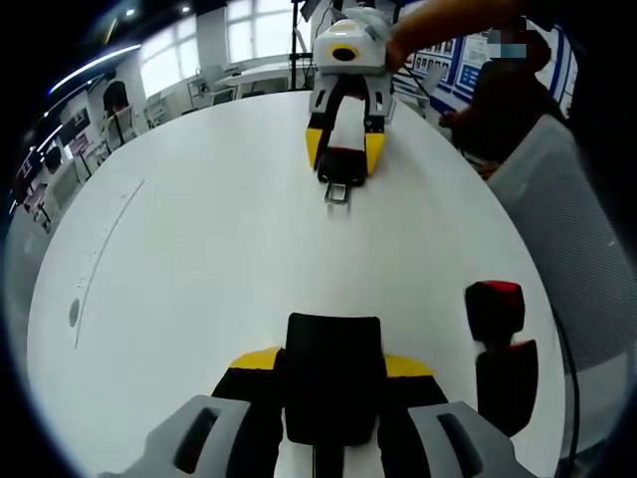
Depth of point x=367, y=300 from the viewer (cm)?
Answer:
15.0 cm
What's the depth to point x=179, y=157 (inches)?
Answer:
10.8 in
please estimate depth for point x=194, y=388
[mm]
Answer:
104 mm
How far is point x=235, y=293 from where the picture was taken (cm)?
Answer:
14.8 cm
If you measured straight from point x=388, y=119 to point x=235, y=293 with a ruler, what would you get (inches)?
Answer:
9.2 in
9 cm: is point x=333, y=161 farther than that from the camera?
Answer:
yes
